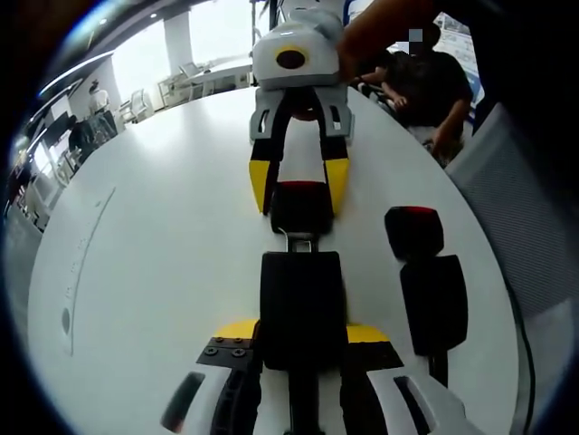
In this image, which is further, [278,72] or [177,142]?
[177,142]

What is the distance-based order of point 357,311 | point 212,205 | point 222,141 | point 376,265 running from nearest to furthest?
1. point 357,311
2. point 376,265
3. point 212,205
4. point 222,141

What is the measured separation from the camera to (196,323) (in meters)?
0.122

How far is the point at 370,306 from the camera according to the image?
0.431 ft

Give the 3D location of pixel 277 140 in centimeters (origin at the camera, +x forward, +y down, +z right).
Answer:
(16.8, -8.7, -2.0)

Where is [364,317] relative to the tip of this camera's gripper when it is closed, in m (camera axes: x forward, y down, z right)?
(0.011, 0.006, 0.046)

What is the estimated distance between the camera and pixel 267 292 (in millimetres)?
104

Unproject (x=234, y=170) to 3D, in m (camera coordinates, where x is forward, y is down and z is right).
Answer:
(0.218, -0.074, -0.077)

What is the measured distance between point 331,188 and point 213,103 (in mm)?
470

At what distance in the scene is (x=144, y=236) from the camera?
6.50 inches

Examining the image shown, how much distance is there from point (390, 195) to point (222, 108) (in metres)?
0.419

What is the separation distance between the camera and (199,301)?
0.132m

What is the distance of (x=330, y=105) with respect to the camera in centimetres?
15.0

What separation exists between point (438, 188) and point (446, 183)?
1.30 inches

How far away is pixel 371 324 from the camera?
0.123m

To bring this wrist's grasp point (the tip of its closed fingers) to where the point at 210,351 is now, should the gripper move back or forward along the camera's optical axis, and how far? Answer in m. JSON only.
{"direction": "back", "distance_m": 0.047}

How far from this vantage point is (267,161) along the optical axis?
0.162 m

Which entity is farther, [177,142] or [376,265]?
[177,142]

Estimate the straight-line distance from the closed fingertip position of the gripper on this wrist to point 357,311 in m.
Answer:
0.044

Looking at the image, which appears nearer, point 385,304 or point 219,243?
point 385,304

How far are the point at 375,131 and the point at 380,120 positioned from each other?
0.073m

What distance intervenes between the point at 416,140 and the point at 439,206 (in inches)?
6.93

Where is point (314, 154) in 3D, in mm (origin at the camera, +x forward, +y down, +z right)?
(235, -100, 21)

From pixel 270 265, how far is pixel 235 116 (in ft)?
1.139

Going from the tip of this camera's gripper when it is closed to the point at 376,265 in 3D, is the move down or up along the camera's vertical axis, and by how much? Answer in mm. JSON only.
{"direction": "up", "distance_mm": 30}

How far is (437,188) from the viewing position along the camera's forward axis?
20.9 centimetres

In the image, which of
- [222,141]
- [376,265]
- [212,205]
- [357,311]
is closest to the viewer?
[357,311]
